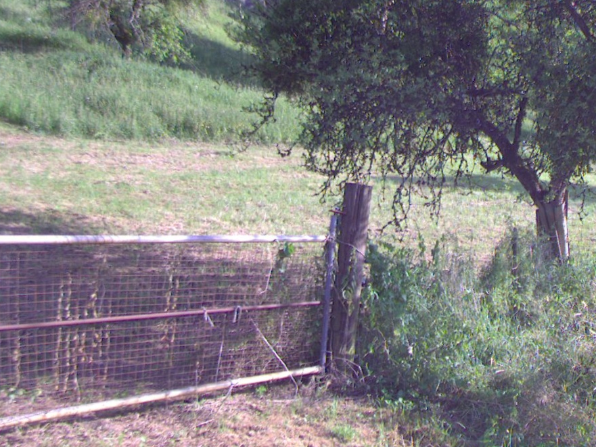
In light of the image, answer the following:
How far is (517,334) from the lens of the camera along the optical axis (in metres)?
6.07

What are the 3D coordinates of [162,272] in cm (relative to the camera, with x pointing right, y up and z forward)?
(-179, -65, 947)

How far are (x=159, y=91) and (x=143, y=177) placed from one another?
10670 mm

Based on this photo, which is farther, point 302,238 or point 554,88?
point 554,88

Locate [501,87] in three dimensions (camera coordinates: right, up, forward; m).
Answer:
(2.48, 1.59, 7.92)

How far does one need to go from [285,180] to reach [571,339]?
46.9 feet

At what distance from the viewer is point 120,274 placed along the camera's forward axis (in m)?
9.36

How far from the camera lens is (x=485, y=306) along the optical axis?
6.91m

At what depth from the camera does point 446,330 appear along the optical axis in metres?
6.01

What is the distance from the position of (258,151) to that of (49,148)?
7.37 meters

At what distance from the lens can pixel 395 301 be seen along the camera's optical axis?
19.3 feet

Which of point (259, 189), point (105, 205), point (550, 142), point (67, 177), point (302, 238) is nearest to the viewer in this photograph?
point (302, 238)

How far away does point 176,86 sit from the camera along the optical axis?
29.7 m

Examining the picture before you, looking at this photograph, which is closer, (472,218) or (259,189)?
(472,218)

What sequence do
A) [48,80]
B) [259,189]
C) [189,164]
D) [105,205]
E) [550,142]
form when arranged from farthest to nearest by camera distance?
[48,80] > [189,164] > [259,189] > [105,205] > [550,142]

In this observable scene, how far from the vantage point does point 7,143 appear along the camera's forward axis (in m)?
20.9

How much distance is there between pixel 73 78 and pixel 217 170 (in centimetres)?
1040

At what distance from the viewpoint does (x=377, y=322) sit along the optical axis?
6.08 m

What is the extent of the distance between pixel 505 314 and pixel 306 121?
10.1ft

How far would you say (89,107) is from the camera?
84.4 ft

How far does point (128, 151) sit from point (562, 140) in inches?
663

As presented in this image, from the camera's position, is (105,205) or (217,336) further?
(105,205)

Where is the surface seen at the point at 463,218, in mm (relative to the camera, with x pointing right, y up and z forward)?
(4327, 139, 17030)
